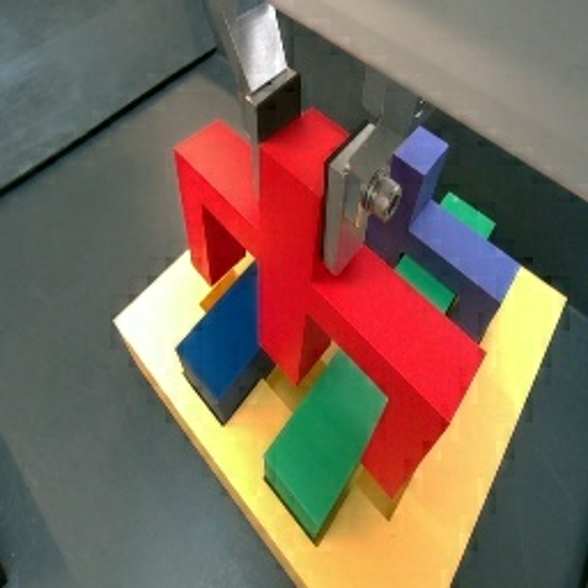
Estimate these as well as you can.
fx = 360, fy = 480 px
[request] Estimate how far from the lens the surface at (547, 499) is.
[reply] 0.249 m
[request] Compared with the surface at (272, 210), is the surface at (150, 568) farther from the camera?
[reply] Yep
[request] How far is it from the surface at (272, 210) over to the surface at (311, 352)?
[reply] 0.067 m
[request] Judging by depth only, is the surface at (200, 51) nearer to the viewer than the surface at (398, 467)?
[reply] Nope
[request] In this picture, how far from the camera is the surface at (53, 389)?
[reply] 0.279 m
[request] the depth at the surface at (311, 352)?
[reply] 0.184 m
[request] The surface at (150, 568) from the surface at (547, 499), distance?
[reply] 0.272 m
